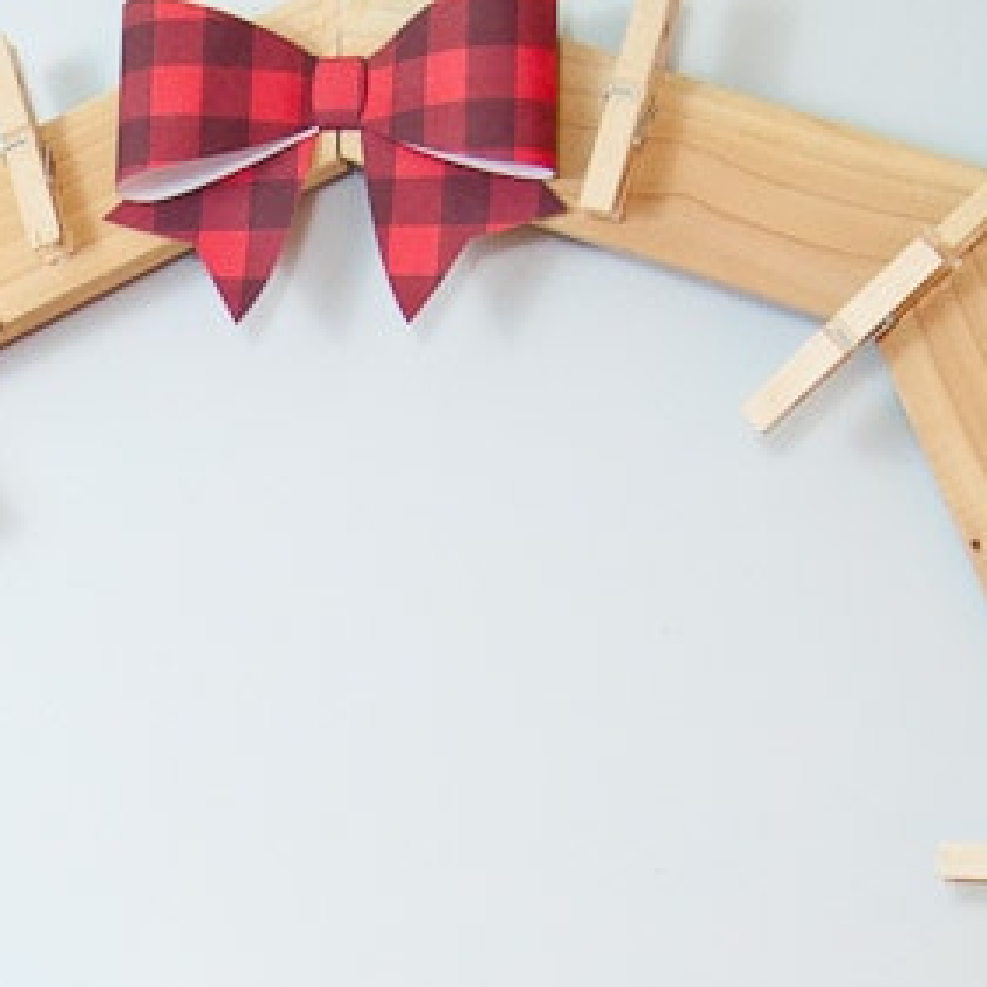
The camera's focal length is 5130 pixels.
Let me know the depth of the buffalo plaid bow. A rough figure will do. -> Around 1.9 m.
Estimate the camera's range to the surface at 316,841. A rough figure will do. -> 1.9 m.
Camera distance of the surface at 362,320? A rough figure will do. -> About 1.9 m.
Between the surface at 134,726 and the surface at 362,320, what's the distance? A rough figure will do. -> They're about 0.2 m apart.
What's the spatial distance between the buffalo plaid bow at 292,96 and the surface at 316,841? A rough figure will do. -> Looks like 0.3 m.
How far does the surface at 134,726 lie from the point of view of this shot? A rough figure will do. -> Roughly 2.0 m.
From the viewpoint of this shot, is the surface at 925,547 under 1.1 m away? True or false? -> false
